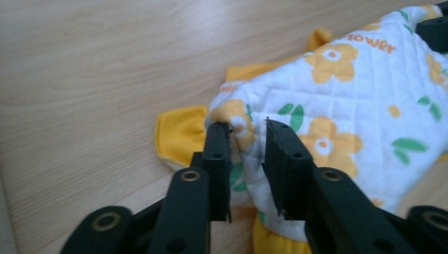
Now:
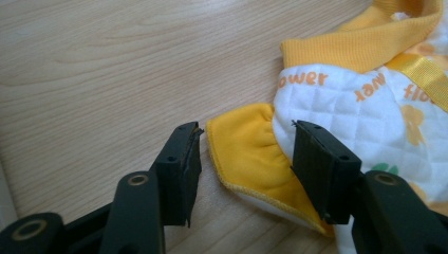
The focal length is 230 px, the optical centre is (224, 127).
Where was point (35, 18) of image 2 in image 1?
[37, 53]
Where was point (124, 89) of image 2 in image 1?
[104, 111]
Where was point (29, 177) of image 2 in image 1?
[19, 177]
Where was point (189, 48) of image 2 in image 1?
[160, 82]
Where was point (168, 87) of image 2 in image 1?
[140, 111]
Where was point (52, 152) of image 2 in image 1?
[40, 159]
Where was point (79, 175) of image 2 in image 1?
[61, 177]
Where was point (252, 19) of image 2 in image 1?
[211, 62]
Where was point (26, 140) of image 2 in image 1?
[20, 148]
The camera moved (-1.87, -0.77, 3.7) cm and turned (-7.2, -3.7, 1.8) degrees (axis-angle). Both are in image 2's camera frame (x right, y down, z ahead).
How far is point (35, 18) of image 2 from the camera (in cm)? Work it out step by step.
Same point in image 1: (37, 53)
Lens distortion: small
With the camera's turn undone = (37, 53) rotated by (7.2, 3.7, -1.8) degrees = (50, 30)
Parallax in x = 50 − 35 = 15 px
Pixels from centre = 50 − 224 = -174 px
Depth = (focal length × move right − pixels from centre × move ahead) ÷ parallax = (230 × (-1.87) − (-174) × 3.7) ÷ 15 = (-430.1 − (-643.8)) ÷ 15 = 213.7 ÷ 15 = 14.2 cm
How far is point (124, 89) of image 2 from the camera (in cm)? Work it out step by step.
Same point in image 1: (104, 111)
Lens distortion: small
With the camera's turn undone = (104, 111) rotated by (7.2, 3.7, -1.8) degrees = (120, 86)
Parallax in x = 120 − 124 = -4 px, too small to triangulate
Depth by eye ≈ 12.8 cm
